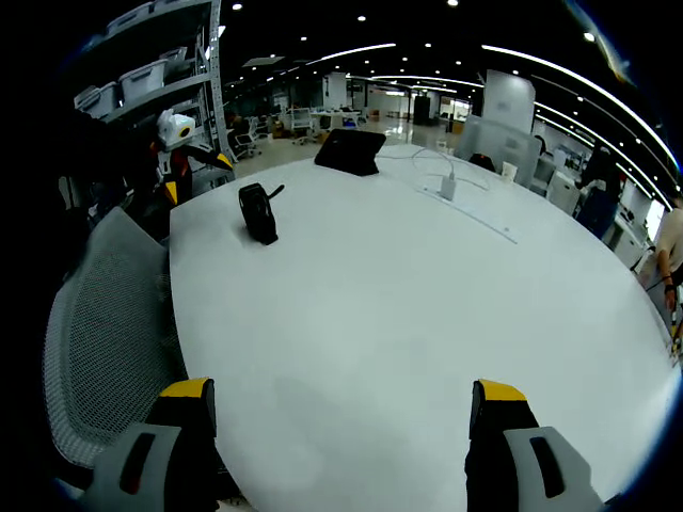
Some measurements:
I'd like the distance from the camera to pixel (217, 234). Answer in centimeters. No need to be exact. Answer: It's roughly 39 centimeters from the lens.
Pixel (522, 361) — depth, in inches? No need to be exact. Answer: I'd estimate 7 inches.
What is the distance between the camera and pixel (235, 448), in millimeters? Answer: Maybe 138 millimeters.
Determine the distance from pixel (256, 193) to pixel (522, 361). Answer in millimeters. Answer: Close to 449 millimeters.
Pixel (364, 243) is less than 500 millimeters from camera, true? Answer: Yes.
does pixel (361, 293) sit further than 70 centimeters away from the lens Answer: No.
